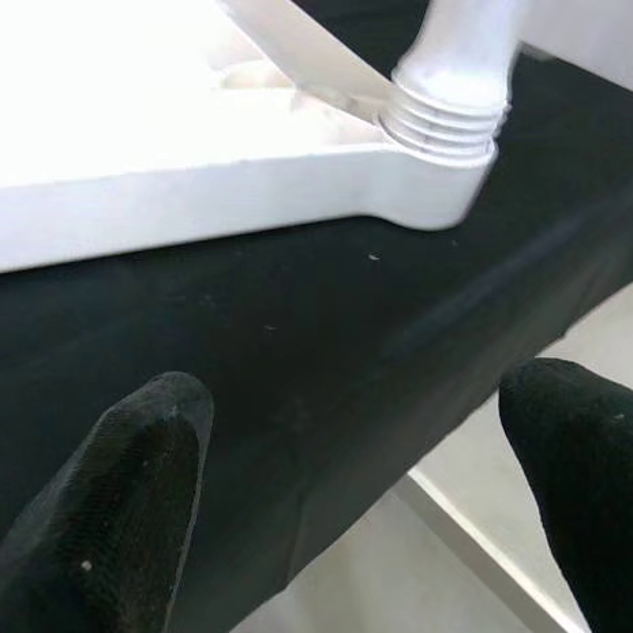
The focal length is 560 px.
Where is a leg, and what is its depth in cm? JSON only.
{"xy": [453, 104], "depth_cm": 24.3}
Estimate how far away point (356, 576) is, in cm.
83.6
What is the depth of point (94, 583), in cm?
6.0
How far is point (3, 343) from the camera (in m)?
0.22
